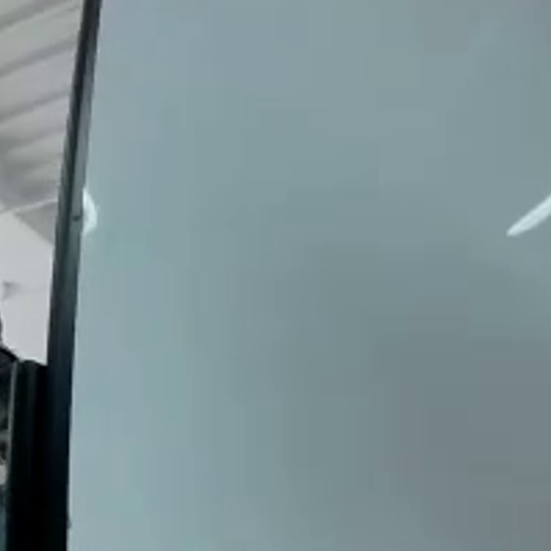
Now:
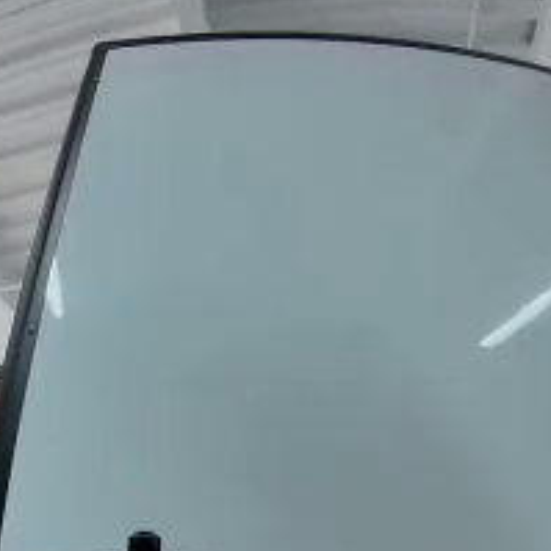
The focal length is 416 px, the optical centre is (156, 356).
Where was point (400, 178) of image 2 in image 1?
[418, 58]
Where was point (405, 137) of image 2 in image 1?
[422, 17]
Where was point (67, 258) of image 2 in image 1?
[96, 167]
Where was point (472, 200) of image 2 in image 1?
[490, 78]
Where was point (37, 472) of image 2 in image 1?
[102, 353]
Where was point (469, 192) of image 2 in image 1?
[487, 70]
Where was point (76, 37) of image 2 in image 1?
out of view
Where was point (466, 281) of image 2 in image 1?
[486, 156]
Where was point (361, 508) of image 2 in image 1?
[393, 362]
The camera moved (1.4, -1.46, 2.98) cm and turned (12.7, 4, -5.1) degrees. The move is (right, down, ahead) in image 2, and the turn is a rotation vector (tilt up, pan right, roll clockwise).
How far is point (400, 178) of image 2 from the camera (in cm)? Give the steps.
Match in image 1: (418, 58)
Lens distortion: too large to triangulate
Depth: about 32.2 cm
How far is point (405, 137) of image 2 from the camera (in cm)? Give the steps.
Match in image 1: (422, 17)
Lens distortion: too large to triangulate
Depth: about 34.8 cm
